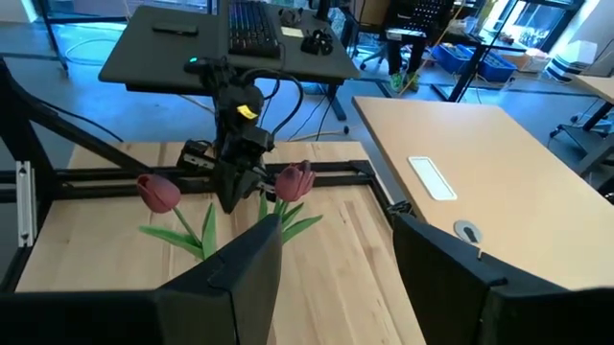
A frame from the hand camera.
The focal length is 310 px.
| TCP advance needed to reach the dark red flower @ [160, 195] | 20.0cm |
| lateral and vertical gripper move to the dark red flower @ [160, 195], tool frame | left by 17.0cm, down by 8.0cm |
